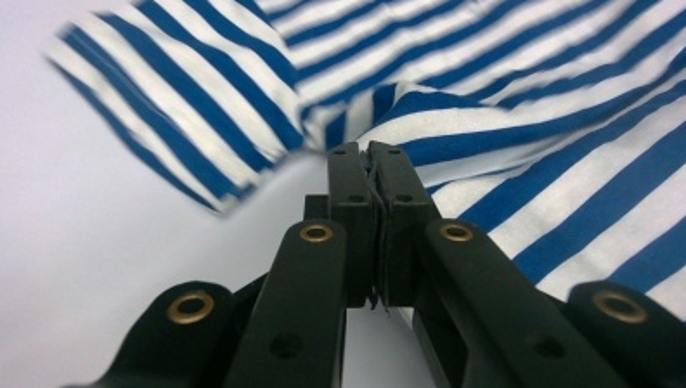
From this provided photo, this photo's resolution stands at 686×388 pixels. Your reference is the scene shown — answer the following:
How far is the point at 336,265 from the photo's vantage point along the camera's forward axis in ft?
0.23

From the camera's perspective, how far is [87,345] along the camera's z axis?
123 mm

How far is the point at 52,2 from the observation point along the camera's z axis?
18.0 cm

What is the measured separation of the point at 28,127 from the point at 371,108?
5.72 inches

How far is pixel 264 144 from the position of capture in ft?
0.52

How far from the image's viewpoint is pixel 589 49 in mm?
188

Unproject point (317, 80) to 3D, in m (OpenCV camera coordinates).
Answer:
(-0.012, -0.052, 0.172)

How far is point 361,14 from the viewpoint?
18.9 cm

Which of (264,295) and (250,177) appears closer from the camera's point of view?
(264,295)

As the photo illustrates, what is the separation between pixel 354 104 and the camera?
16.7 cm

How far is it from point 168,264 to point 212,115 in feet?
0.21

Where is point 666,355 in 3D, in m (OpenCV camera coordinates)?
(0.043, 0.022, 0.051)

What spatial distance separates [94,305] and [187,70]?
10.5cm

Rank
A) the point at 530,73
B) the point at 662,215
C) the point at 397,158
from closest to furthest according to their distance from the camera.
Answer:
the point at 397,158, the point at 662,215, the point at 530,73

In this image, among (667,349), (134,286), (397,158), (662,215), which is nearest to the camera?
(667,349)

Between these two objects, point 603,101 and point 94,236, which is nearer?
point 94,236

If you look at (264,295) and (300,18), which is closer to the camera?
(264,295)

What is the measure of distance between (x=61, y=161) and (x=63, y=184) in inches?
0.41

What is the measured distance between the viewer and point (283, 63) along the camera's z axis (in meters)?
0.17

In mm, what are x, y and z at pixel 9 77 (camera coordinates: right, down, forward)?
(-148, -52, 162)

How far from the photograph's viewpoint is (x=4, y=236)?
135 millimetres

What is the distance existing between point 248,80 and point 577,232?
0.15 metres

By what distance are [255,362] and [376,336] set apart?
9.0cm
